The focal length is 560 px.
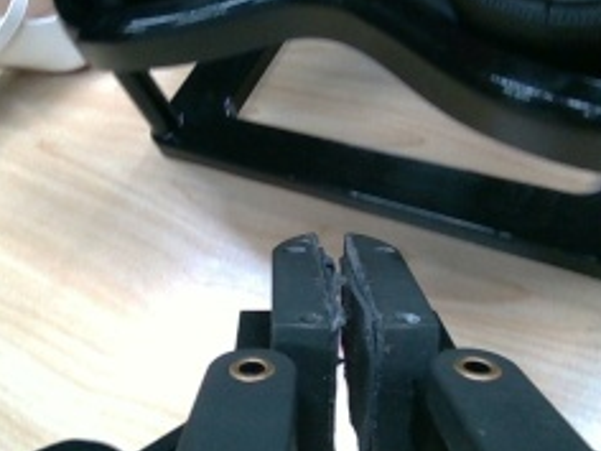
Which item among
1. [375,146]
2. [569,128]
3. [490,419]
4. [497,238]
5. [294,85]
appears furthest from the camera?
[294,85]

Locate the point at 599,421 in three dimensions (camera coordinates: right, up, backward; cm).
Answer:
(10.5, -6.9, -19.2)

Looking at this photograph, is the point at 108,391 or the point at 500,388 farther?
the point at 108,391

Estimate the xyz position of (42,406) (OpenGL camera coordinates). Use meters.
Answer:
(-0.124, -0.087, -0.259)

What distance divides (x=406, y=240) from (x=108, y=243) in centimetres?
16.1

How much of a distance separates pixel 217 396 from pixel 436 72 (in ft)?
0.39

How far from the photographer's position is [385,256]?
0.337 feet

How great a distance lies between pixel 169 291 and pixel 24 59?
21.0 cm

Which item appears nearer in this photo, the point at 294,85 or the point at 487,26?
the point at 487,26

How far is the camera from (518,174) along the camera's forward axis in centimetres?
25.1

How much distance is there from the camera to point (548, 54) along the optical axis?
136mm

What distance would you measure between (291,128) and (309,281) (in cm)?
22.3

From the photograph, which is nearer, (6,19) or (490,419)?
(490,419)

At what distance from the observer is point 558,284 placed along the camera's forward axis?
0.22 m

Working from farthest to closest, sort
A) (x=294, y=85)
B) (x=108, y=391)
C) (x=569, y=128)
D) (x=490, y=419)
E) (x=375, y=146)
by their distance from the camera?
(x=294, y=85) → (x=375, y=146) → (x=108, y=391) → (x=569, y=128) → (x=490, y=419)

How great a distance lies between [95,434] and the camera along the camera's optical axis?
0.798ft

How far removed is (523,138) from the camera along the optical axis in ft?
0.48

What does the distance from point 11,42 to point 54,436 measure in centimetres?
24.6

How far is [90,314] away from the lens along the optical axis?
0.915 feet

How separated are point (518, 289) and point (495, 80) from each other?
11.0cm

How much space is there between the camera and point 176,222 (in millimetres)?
294

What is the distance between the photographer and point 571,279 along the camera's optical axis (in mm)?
221

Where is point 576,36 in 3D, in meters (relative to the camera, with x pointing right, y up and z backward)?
(0.063, 0.043, -0.129)
